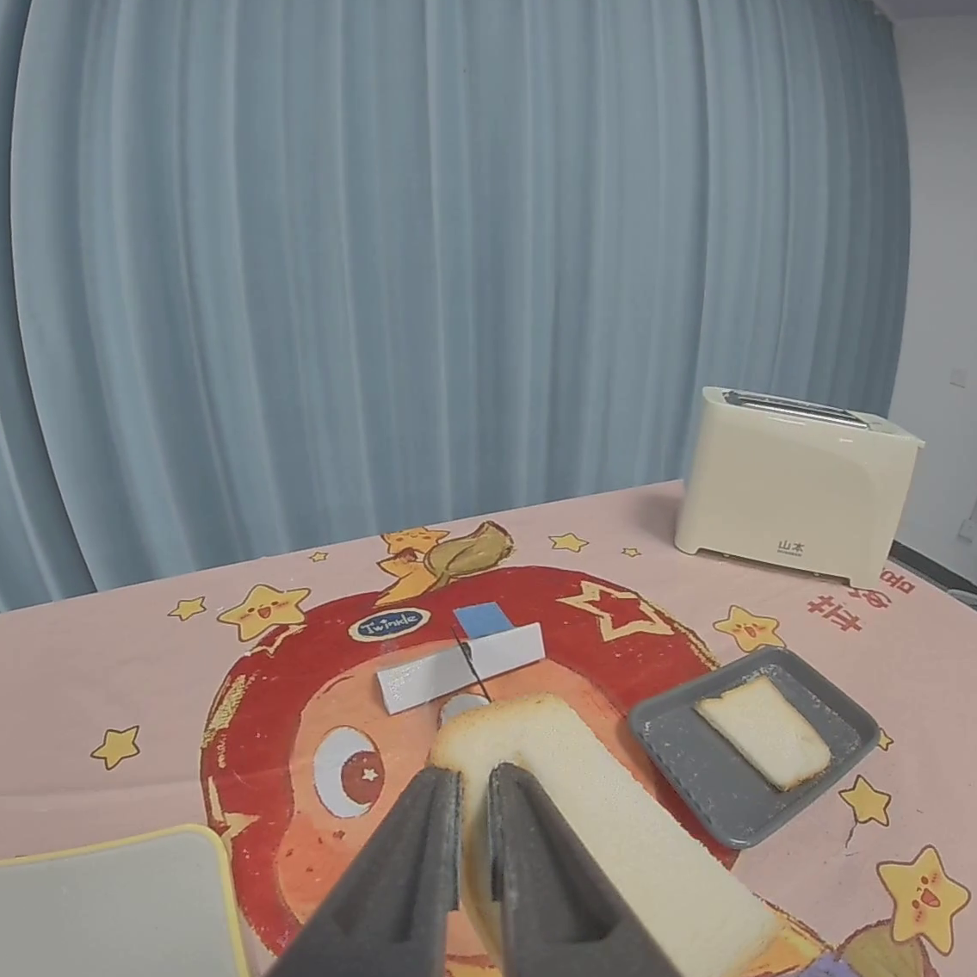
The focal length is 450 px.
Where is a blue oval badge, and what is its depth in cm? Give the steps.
Position in the image: (388, 625)
Endpoints: (349, 633), (430, 616)
Apparent span = √((430 - 349)² + (633 - 616)²) = 83 px
Actual span ≈ 6.7 cm
Distance from the camera = focal length × actual span / apparent span = 450 × 6.7 / 83 = 36.3 cm
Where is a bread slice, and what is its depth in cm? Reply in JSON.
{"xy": [750, 717], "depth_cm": 23.7}
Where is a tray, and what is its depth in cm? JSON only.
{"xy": [732, 800], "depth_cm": 19.9}
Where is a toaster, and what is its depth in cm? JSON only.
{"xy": [790, 483], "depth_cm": 36.2}
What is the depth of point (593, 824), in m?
0.077
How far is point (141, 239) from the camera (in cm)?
60.9
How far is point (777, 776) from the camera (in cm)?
20.1
